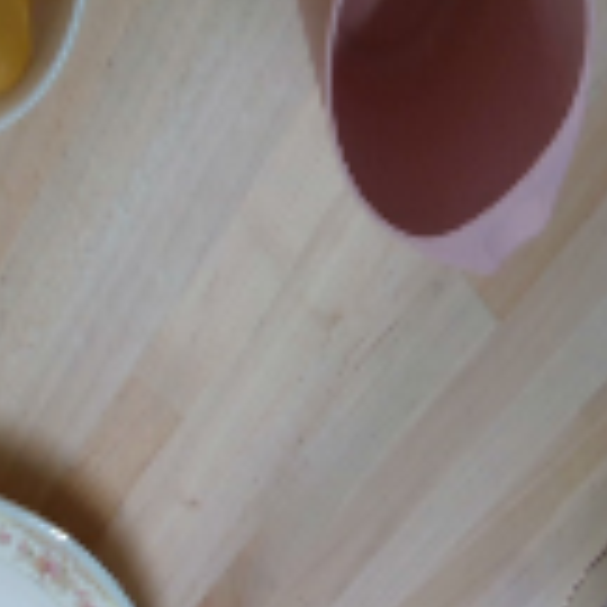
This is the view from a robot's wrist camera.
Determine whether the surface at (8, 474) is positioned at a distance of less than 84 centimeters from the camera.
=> yes
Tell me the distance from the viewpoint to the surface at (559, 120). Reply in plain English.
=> Relative to the camera, the surface at (559, 120) sits at a depth of 21.2 centimeters.
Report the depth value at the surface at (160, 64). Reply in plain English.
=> The estimated depth of the surface at (160, 64) from the camera is 28.5 centimeters.
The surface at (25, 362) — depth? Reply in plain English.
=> From the viewpoint of this photo, the surface at (25, 362) is 33.5 centimeters away.
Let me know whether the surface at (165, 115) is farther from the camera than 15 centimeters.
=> yes
